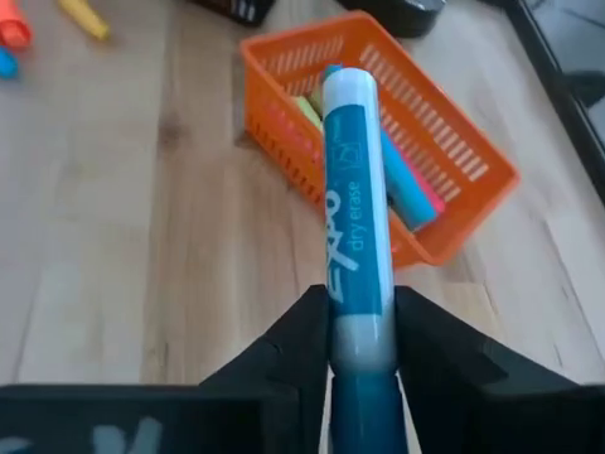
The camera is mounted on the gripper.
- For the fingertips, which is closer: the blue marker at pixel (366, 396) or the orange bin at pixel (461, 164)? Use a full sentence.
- The jaws are nearer to one of the blue marker at pixel (366, 396) and the orange bin, namely the blue marker.
